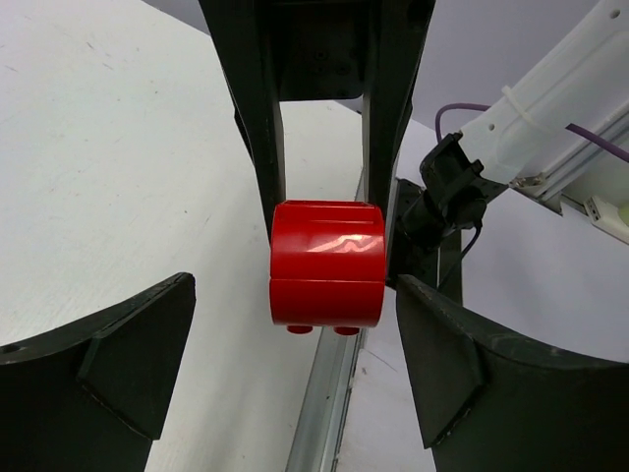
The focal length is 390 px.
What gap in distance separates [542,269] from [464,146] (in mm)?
327

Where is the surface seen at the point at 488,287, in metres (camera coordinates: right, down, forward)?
(0.253, 0.066, 0.534)

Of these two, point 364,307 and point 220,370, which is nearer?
point 364,307

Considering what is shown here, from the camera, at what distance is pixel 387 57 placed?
0.123 m

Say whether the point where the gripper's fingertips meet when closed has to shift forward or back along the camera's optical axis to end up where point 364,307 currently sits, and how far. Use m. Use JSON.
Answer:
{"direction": "back", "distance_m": 0.040}

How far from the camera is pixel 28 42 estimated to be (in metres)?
0.469

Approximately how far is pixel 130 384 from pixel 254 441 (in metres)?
0.252

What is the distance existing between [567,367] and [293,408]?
0.317 metres

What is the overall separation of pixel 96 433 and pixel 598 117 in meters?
0.775

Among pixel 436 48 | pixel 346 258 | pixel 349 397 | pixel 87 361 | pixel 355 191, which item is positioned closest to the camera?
pixel 87 361

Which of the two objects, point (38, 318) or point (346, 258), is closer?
point (346, 258)

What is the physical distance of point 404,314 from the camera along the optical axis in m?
0.135

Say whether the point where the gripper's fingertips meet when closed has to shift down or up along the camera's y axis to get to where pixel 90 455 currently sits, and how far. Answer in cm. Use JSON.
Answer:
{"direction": "down", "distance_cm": 2.9}

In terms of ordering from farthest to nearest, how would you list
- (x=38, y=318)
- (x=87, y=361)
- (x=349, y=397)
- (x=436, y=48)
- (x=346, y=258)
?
1. (x=436, y=48)
2. (x=349, y=397)
3. (x=38, y=318)
4. (x=346, y=258)
5. (x=87, y=361)

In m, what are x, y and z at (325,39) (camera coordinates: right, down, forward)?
(0.008, -0.080, 0.154)

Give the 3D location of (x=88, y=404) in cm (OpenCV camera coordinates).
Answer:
(-4.5, 3.4, 8.0)

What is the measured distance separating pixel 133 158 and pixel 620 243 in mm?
901

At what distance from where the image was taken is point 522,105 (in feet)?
1.168

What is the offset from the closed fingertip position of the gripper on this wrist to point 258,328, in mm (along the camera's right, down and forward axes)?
(-41, 69, 222)

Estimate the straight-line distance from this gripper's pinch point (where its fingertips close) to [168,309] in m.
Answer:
0.047

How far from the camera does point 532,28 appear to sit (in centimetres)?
57.6

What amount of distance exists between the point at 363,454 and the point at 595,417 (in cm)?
33.2

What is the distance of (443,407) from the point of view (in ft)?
0.314

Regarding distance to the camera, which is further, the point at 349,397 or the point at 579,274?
the point at 579,274

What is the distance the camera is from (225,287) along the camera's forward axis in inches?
15.06

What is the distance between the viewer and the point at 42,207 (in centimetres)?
35.7

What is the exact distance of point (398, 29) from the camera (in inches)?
4.68
